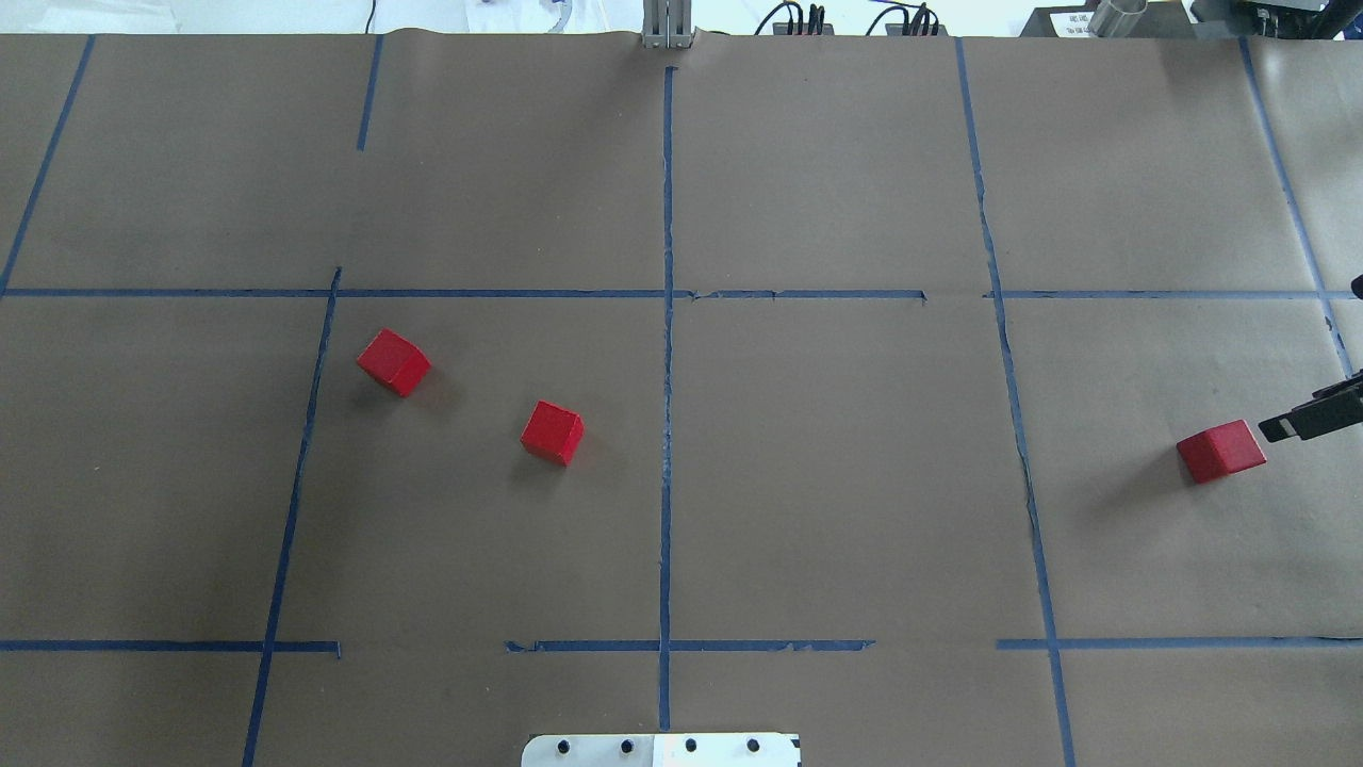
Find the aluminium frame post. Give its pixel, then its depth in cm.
(667, 25), 99.4 cm
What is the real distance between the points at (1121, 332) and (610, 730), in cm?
73.1
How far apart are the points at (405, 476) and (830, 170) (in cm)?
64.2
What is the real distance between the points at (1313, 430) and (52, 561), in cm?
122.6
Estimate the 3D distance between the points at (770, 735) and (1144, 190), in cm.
80.7
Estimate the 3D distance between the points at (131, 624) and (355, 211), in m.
0.516
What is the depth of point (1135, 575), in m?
0.788
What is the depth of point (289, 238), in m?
0.925
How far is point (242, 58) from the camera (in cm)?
102.2
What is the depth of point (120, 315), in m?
0.884
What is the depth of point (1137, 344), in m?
0.882
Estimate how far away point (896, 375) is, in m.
0.863
